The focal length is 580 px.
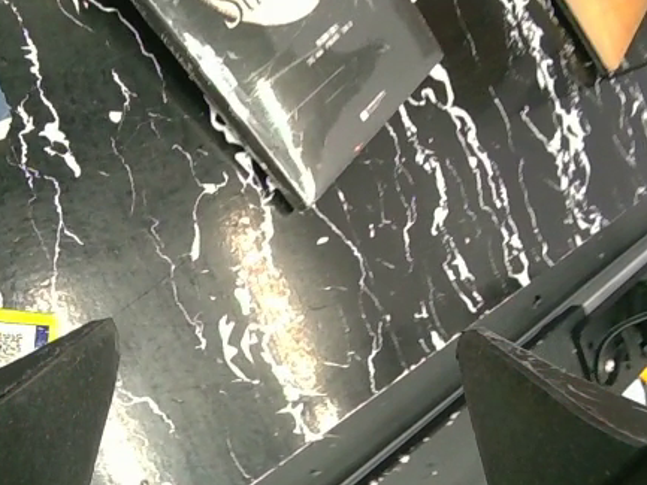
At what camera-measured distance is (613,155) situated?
54.6cm

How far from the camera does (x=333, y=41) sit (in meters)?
0.329

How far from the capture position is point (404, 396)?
0.366 m

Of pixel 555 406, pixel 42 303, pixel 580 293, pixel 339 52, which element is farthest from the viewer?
pixel 580 293

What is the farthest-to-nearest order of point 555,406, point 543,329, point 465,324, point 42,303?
point 543,329
point 465,324
point 42,303
point 555,406

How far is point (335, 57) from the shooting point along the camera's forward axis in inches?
12.97

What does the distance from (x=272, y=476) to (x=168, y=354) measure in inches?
3.66

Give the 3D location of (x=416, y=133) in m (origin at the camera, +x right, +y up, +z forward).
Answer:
(0.062, 0.073, 0.399)

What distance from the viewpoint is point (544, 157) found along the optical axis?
48.3cm

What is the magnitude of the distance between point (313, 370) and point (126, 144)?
155mm

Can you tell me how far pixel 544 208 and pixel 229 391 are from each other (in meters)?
0.305

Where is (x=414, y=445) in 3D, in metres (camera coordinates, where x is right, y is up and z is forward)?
(0.056, -0.126, 0.358)

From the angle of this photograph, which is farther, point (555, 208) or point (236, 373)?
point (555, 208)

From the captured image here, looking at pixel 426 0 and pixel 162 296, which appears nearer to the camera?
pixel 162 296

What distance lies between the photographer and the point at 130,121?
0.928ft

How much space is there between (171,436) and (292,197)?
0.454 ft

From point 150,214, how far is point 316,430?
0.482 ft

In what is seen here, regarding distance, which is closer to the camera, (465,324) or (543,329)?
(465,324)

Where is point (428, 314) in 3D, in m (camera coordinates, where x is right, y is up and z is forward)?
(0.068, -0.047, 0.381)

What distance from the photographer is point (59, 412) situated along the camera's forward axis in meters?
0.107

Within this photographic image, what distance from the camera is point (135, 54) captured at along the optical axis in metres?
0.289

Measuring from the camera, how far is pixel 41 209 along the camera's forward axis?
0.829ft

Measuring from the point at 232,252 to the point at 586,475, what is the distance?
0.775ft
